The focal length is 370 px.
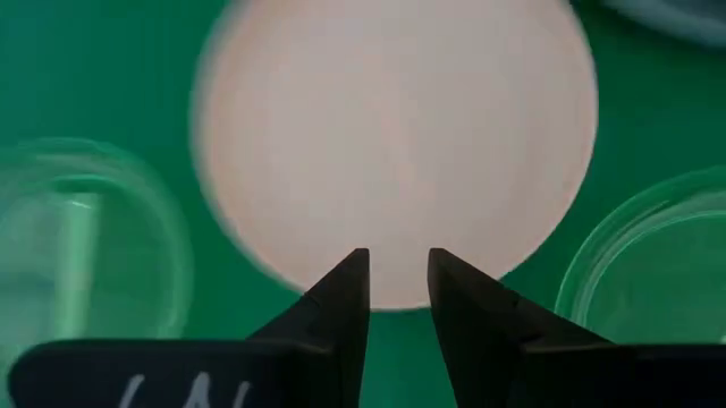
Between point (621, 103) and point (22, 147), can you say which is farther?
point (22, 147)

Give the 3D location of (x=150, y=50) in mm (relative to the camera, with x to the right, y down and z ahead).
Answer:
(-123, -91, 208)

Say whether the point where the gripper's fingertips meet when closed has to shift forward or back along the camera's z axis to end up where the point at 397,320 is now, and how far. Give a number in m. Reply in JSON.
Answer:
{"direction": "forward", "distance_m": 0.065}

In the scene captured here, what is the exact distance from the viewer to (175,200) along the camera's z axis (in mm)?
197

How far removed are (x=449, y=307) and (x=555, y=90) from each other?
0.435 feet

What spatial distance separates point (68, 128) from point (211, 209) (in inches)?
4.10

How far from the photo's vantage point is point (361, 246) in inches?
7.07

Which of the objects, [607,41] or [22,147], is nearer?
[607,41]

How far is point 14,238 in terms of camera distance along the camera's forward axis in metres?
0.209

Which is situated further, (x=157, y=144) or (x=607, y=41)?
(x=157, y=144)

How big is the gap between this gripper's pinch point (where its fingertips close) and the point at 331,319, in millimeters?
46

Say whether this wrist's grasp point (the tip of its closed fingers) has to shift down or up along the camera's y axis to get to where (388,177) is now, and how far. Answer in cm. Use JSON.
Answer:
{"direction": "up", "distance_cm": 3.4}

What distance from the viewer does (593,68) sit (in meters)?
0.172

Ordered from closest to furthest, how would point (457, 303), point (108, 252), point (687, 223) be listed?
1. point (457, 303)
2. point (687, 223)
3. point (108, 252)

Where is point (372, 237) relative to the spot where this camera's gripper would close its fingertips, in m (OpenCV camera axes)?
(-0.007, -0.005, 0.069)

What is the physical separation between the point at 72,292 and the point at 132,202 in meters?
0.060

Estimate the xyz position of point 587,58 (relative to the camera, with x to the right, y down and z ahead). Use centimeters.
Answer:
(10.4, -7.1, 17.1)

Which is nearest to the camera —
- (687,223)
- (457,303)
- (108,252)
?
(457,303)

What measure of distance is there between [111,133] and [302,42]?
0.120 m

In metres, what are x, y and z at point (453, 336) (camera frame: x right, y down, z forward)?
(0.021, 0.030, 0.088)

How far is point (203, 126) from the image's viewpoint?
19.9cm

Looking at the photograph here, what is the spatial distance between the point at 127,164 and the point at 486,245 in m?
0.196

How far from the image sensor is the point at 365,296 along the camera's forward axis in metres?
0.088

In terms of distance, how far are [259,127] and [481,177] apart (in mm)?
116

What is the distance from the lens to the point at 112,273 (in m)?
0.198

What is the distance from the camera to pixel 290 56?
0.195m

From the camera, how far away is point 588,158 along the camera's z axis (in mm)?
168
